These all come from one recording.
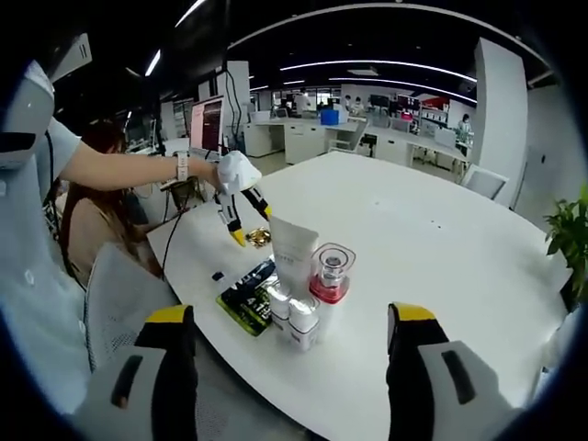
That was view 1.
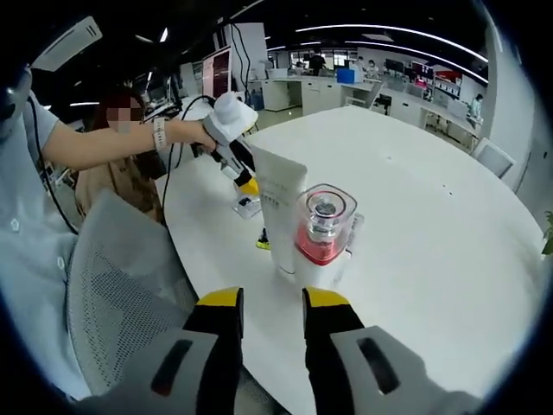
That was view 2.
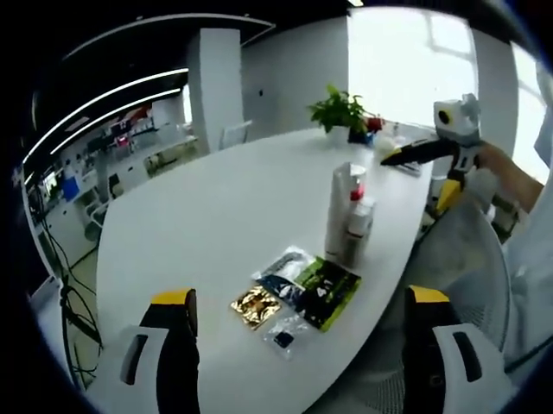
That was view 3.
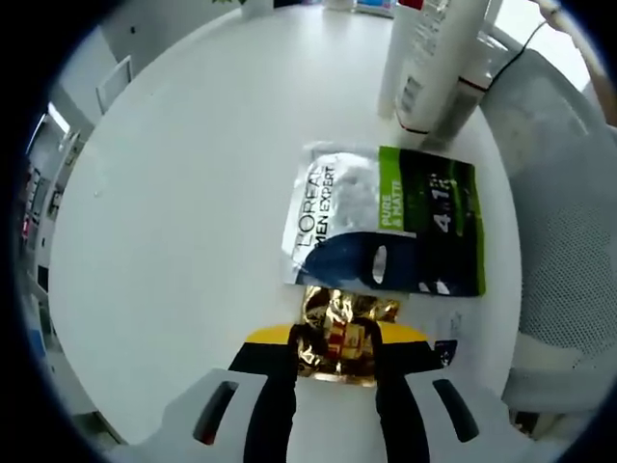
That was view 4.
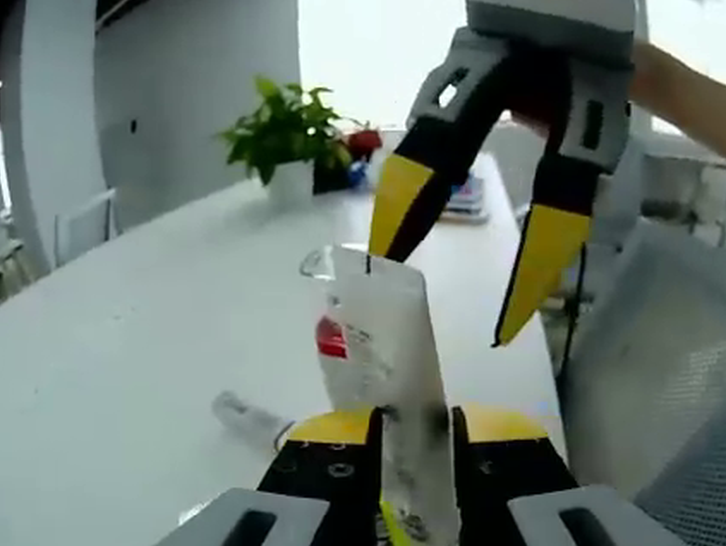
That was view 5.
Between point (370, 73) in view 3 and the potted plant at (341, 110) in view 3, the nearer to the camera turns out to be the potted plant at (341, 110) in view 3.
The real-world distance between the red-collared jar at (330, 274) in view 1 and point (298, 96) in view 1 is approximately 542 cm.
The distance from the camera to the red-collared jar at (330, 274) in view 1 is 18 cm.
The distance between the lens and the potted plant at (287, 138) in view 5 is 90 cm.
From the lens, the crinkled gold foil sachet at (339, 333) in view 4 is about 11 cm away.
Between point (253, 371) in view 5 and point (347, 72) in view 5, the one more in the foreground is point (253, 371) in view 5.
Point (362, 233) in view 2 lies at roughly 29 cm from the camera.
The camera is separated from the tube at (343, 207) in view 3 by 25 cm.
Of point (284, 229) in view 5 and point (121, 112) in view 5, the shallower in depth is point (284, 229) in view 5.
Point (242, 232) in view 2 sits 33 cm from the camera.
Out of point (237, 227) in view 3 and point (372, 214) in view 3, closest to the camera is point (372, 214) in view 3.
